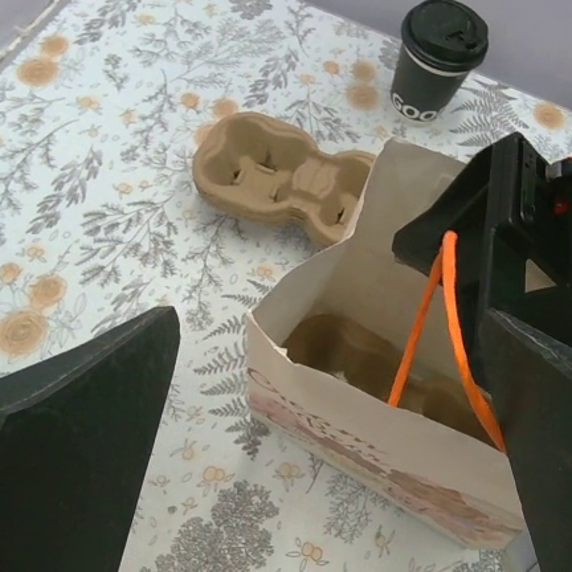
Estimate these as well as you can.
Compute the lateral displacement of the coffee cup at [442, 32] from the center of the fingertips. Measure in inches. I need to move sideways to line up with the coffee cup at [442, 32], and the move is 4.2 inches to the right.
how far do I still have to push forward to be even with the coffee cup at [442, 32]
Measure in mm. The fingertips would draw even with the coffee cup at [442, 32] after a forward move of 416 millimeters.
